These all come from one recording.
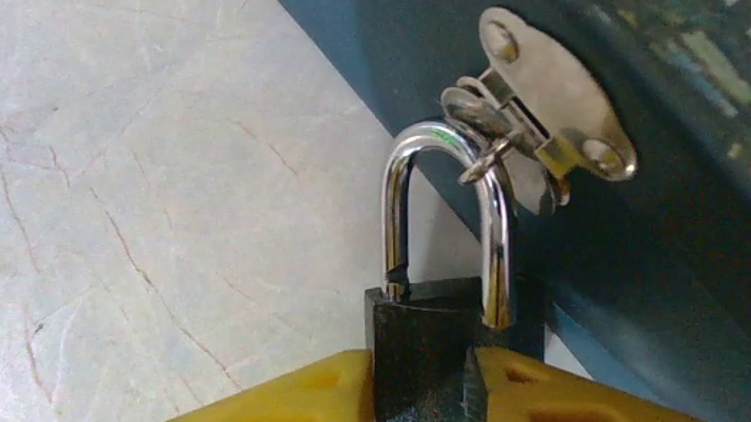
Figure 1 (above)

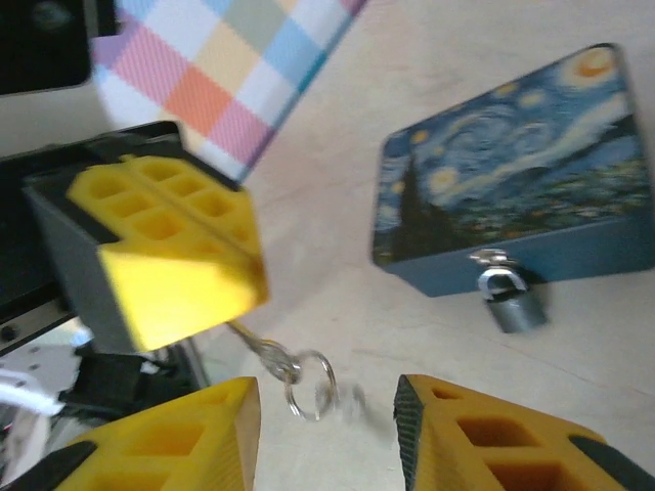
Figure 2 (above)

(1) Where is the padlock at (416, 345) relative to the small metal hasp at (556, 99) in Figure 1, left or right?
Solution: left
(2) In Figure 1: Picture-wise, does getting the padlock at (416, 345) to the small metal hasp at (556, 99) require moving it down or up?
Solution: up
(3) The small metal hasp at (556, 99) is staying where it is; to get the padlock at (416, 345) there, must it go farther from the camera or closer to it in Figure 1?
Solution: closer
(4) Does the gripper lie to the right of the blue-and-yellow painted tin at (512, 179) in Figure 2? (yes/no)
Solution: no
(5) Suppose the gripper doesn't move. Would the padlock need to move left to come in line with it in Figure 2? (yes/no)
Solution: yes
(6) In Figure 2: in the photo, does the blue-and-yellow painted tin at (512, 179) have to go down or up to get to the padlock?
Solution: down
